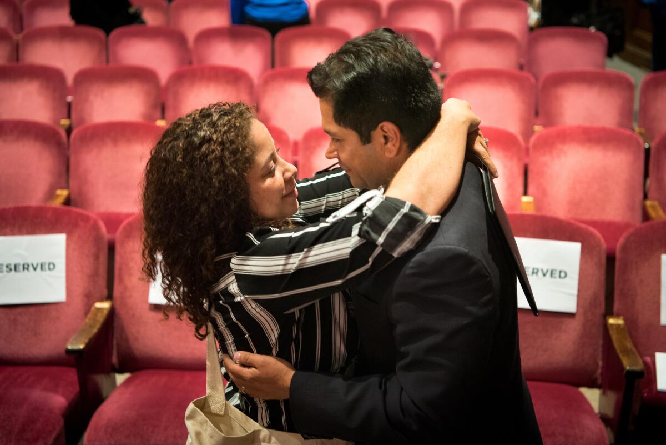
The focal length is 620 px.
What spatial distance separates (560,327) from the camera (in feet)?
5.55

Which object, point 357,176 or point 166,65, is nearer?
point 357,176

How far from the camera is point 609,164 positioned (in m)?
2.36

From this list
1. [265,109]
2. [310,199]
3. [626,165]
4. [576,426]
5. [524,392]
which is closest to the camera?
[524,392]

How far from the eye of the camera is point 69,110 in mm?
3225

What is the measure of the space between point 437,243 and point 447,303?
79mm

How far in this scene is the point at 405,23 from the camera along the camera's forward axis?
13.4 ft

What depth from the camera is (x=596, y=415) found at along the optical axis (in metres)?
1.56

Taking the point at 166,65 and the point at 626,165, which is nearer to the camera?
the point at 626,165

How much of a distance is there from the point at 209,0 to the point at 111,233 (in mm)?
2613

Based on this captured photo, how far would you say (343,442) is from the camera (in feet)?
3.34

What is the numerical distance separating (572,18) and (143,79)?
10.3 feet

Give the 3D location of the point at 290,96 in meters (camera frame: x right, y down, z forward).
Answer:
(-0.21, -0.61, 3.01)

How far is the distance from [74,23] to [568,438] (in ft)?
13.9

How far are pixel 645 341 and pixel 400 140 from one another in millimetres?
1176

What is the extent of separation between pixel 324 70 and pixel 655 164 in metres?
1.99

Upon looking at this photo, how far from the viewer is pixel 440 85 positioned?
124 inches

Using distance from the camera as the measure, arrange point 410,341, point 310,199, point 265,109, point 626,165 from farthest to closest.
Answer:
point 265,109 → point 626,165 → point 310,199 → point 410,341

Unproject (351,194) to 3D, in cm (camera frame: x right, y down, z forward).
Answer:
(4, -5, 122)

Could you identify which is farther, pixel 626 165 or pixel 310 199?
pixel 626 165

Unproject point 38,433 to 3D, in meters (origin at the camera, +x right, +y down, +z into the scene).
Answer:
(-0.71, 0.51, 1.50)

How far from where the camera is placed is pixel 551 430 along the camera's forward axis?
4.90ft

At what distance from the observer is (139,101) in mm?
3072
